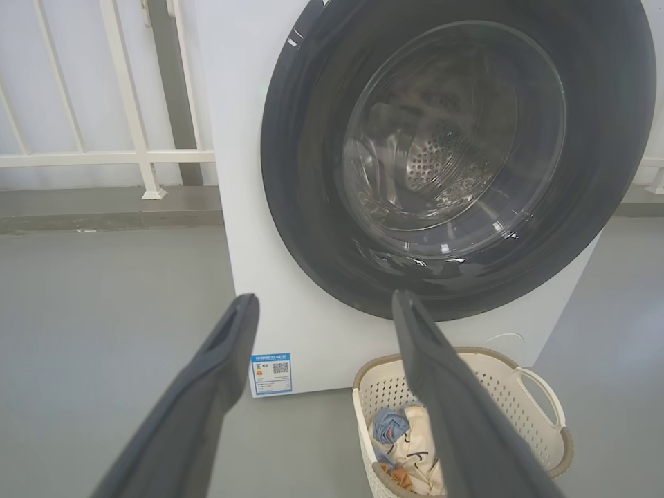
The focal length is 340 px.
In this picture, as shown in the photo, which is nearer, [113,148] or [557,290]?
[557,290]

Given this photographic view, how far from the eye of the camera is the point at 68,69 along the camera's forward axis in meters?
0.919

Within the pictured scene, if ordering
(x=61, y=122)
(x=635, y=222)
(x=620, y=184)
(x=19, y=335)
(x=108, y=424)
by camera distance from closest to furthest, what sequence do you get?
(x=620, y=184)
(x=108, y=424)
(x=19, y=335)
(x=61, y=122)
(x=635, y=222)

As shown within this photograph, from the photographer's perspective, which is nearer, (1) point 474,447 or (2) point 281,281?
(1) point 474,447

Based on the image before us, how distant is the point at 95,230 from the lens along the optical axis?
3.555 feet

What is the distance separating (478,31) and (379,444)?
573mm

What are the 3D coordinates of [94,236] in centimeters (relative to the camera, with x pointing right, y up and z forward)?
(-73.9, 3.8, 106.1)

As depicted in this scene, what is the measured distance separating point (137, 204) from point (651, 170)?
193.7 centimetres

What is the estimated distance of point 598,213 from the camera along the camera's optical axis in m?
0.449

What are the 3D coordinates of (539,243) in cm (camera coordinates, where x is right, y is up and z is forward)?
(29.2, 0.7, 48.0)

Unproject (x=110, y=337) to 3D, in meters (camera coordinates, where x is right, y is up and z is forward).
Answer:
(-0.481, -0.193, 0.745)

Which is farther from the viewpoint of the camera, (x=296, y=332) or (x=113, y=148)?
(x=113, y=148)

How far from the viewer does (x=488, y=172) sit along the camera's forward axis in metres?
0.501

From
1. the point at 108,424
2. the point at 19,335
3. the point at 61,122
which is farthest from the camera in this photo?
the point at 61,122

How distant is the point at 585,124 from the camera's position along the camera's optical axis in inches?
15.82

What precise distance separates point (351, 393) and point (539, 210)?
0.451m

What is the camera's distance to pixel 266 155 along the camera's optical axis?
365 millimetres

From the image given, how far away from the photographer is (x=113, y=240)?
105.3cm

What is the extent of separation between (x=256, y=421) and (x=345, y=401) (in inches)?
6.34

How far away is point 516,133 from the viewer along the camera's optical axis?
0.462 m

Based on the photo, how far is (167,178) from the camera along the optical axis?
1163 millimetres

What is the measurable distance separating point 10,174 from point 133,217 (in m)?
0.464

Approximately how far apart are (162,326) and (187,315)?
57 mm
